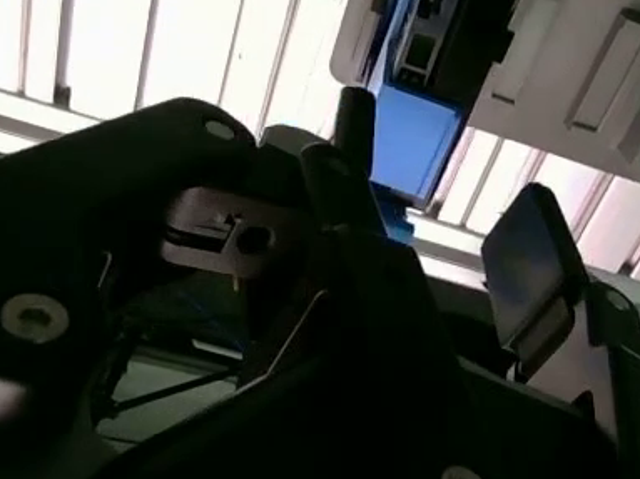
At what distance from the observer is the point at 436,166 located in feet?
0.553

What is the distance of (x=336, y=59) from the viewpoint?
0.309 metres

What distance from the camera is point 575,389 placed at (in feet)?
0.327

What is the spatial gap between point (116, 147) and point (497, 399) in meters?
0.063

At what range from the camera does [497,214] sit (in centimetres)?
35.3

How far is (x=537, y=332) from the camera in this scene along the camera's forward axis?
123 mm

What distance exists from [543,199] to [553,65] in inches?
7.02

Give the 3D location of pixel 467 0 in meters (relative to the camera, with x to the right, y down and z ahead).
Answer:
(0.034, -0.055, 0.149)

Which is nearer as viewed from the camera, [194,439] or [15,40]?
[194,439]

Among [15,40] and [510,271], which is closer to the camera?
[510,271]

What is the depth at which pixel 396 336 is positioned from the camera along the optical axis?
79 millimetres

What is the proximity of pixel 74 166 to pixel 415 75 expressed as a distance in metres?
0.095

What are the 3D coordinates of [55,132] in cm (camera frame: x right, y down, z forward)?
(-13.6, -5.6, 35.6)

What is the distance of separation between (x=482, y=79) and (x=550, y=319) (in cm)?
6.6

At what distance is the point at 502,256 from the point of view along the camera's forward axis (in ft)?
0.482

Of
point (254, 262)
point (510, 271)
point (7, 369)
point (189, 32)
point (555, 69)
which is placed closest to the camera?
point (7, 369)

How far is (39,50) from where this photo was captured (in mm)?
332

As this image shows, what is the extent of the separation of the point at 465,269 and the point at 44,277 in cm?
32.1

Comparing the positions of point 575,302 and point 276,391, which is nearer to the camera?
point 276,391

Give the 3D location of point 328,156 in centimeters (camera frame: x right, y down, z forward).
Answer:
(0.2, -1.5, 11.8)

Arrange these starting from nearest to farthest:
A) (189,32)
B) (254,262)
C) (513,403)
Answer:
(513,403), (254,262), (189,32)

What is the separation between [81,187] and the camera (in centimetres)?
8.7
